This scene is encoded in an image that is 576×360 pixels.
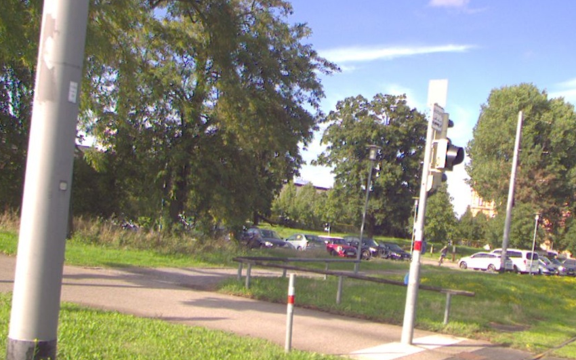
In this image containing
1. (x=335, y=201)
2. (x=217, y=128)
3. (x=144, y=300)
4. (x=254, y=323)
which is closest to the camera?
(x=254, y=323)

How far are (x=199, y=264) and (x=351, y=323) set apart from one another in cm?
829

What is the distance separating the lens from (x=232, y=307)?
11.5 m

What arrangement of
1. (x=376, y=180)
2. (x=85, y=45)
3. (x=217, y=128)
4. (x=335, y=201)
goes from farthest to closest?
(x=376, y=180)
(x=335, y=201)
(x=217, y=128)
(x=85, y=45)

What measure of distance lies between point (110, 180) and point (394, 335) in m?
19.6

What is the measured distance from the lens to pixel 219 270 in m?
18.3

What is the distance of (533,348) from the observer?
10876 mm

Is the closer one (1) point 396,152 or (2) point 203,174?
(2) point 203,174

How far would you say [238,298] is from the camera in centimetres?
1277

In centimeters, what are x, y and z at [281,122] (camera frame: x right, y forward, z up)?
(-22, 2934, 234)

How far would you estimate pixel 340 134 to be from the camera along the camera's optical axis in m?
67.8

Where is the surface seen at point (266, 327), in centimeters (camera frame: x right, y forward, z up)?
(-31, 984, -211)

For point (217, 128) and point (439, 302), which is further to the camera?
point (217, 128)

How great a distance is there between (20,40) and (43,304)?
8867 millimetres

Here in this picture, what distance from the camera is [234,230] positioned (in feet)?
88.0

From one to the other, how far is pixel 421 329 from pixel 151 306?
15.3 ft

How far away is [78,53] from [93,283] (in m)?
8.39

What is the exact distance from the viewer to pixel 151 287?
13023mm

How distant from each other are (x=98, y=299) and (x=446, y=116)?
6149 mm

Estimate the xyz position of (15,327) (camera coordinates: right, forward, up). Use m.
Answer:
(-2.86, 7.10, -1.51)

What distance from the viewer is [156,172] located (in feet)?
86.2

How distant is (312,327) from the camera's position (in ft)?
33.6

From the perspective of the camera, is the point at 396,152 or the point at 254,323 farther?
the point at 396,152
